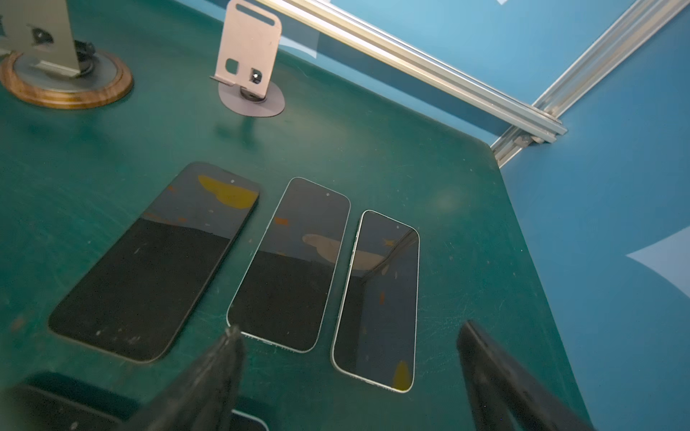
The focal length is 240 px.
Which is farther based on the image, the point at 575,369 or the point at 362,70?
the point at 362,70

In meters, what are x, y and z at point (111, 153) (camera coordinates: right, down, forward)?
(-0.214, -0.038, 0.219)

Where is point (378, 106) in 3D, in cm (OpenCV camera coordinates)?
(5.6, -15.2, 43.2)

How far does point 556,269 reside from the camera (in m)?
0.343

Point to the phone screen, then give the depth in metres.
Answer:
[295,268], 0.214 metres

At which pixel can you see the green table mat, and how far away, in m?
(373,149), 0.357 m

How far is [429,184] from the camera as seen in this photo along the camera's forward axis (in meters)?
0.358

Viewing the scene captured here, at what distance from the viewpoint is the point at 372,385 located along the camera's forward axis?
0.620ft

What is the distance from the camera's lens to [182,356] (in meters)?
0.160

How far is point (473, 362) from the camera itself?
8.5cm

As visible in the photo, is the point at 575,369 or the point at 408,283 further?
the point at 575,369

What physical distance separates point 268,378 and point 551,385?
278 millimetres

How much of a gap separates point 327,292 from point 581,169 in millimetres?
428

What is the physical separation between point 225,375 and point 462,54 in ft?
1.633

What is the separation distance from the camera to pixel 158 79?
287 mm

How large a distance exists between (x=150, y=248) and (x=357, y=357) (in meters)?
0.180

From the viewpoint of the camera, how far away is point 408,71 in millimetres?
395

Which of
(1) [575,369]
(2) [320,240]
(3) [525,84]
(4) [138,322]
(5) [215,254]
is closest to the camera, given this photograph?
(4) [138,322]

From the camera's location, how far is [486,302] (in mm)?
273
